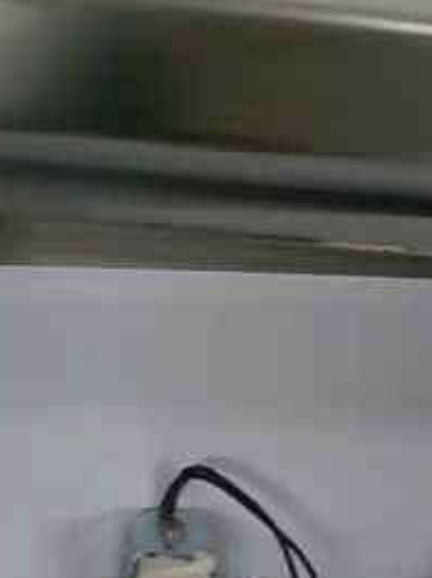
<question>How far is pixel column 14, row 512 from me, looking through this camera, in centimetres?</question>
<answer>11.3</answer>
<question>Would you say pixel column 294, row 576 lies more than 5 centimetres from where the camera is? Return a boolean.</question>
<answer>true</answer>
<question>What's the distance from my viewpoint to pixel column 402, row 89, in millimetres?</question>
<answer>82</answer>
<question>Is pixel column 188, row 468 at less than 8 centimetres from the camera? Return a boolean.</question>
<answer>false</answer>
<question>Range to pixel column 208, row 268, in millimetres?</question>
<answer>111</answer>
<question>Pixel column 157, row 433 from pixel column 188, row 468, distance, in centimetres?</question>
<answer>0.7</answer>
